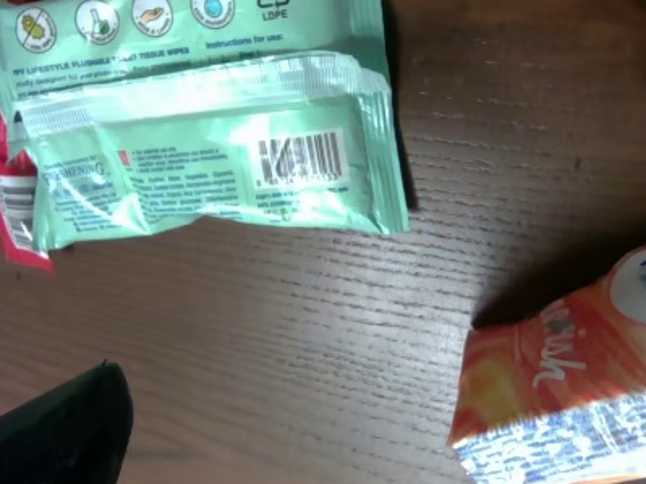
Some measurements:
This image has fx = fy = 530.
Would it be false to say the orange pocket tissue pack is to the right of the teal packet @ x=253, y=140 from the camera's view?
No.
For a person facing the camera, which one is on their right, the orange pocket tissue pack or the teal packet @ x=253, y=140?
The teal packet.
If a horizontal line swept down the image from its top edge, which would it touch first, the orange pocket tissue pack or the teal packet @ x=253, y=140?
The teal packet.
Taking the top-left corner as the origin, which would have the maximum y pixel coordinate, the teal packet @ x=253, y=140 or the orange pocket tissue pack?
The orange pocket tissue pack.
